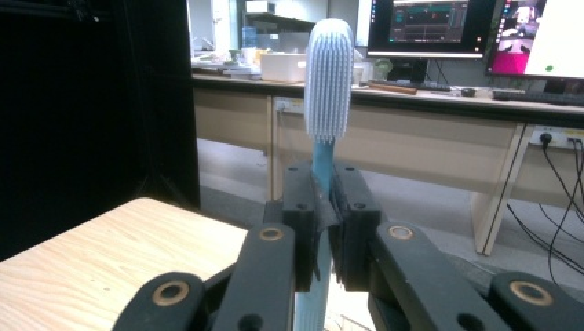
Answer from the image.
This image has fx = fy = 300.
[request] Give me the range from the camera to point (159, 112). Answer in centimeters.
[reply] I'd say 136 centimeters.
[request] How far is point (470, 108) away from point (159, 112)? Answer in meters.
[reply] Roughly 1.23 meters in a straight line.
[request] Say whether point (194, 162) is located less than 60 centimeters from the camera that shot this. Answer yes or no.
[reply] no
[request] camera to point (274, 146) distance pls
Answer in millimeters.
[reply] I'd say 1691 millimeters.
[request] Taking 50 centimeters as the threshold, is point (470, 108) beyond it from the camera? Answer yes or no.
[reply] yes
